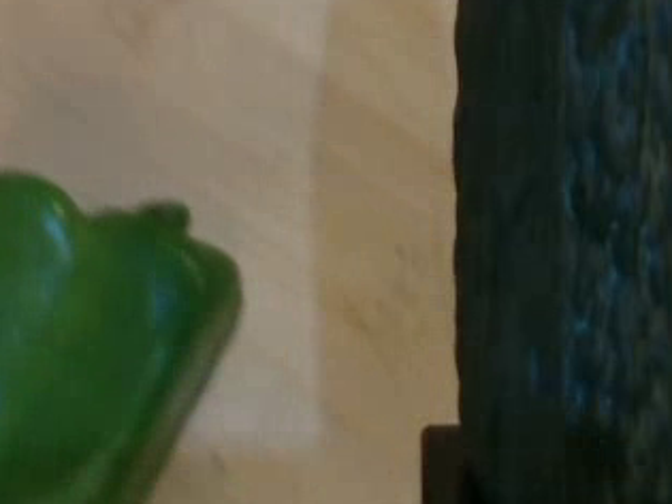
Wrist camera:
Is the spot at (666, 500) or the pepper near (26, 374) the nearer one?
the spot at (666, 500)
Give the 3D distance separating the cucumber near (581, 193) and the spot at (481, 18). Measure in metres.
0.024 metres
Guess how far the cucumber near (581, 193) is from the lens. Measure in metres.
0.143 metres
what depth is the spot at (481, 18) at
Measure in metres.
0.149 metres
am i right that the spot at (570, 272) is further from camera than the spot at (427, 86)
no
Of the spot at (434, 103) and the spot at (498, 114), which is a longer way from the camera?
the spot at (434, 103)
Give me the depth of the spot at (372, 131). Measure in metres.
0.318 metres
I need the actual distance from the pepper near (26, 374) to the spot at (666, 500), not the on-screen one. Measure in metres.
0.143 metres
